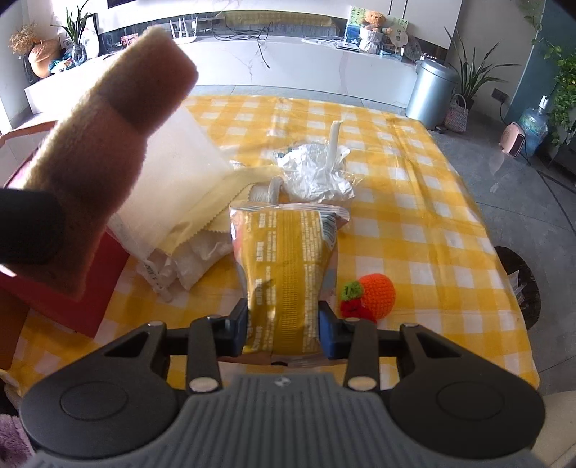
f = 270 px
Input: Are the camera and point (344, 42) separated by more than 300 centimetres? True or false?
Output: False
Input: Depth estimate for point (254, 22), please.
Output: ~135 centimetres
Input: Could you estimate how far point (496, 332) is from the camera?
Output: ~22 centimetres
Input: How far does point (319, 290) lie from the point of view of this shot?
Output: ~13 centimetres
